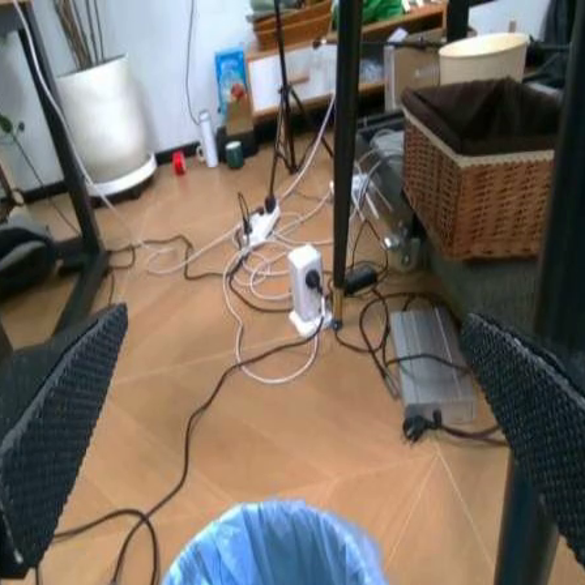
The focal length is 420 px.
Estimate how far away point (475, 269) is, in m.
0.979
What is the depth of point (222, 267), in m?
1.491
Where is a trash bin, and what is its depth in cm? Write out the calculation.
Position in the image: (277, 547)
Edge pixels: (184, 548), (376, 548)
Size in the image = 376 − 184 = 192 px
Real size ≈ 20.9 cm
Distance from the camera = focal length × real size / size in the image = 420 × 20.9 / 192 = 45.7 cm
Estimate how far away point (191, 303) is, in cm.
136.5
